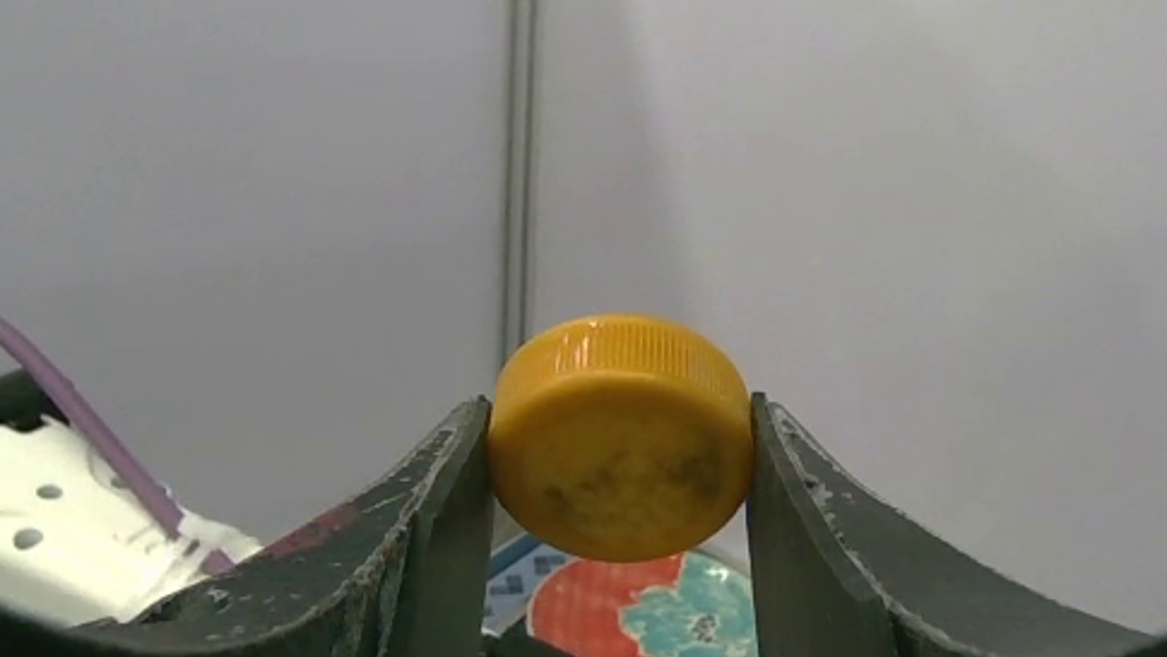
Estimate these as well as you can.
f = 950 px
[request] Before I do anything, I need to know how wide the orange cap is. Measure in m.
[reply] 0.036
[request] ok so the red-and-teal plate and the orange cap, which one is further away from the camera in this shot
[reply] red-and-teal plate
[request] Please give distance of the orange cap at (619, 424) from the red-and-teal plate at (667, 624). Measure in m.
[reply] 0.740
